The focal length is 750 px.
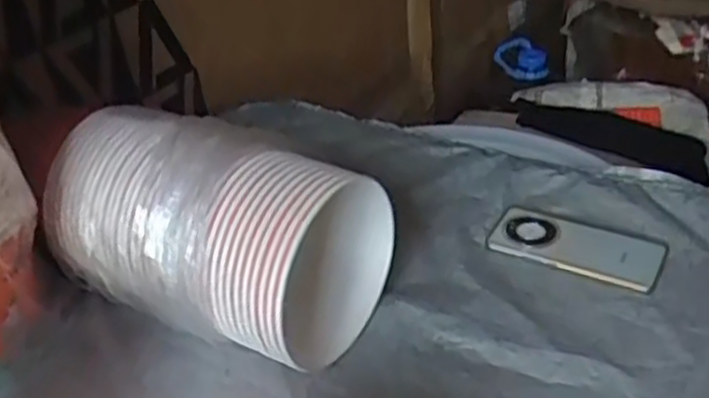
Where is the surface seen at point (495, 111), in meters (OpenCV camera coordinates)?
(0.230, -0.143, 1.214)

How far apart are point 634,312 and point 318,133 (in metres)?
0.46

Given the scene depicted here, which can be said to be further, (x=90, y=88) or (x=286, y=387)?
(x=90, y=88)

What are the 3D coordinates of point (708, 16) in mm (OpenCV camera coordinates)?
(719, -370, 1513)

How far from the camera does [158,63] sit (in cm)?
88.3

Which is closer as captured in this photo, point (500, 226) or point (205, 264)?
point (205, 264)

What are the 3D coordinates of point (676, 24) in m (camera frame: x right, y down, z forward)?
(0.652, -0.353, 1.509)

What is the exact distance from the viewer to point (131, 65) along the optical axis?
2.799 ft

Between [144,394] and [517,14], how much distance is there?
46.65 inches

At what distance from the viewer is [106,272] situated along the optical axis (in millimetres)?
625

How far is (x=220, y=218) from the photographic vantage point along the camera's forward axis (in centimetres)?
55.9

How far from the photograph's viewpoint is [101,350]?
0.65 metres

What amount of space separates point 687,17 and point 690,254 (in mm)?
920

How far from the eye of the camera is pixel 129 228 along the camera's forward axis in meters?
0.60

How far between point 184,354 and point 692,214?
0.53 metres

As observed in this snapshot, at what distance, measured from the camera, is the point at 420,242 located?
75.5 centimetres

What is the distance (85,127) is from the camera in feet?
2.19

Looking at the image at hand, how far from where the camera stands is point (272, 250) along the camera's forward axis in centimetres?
55.5

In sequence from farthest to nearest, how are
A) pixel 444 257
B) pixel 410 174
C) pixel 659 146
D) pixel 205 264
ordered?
pixel 659 146 > pixel 410 174 > pixel 444 257 > pixel 205 264

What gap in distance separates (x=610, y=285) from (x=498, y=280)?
4.15 inches

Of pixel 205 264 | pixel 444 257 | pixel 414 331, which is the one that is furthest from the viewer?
pixel 444 257

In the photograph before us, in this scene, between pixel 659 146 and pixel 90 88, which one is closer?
pixel 90 88

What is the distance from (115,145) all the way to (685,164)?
940 mm
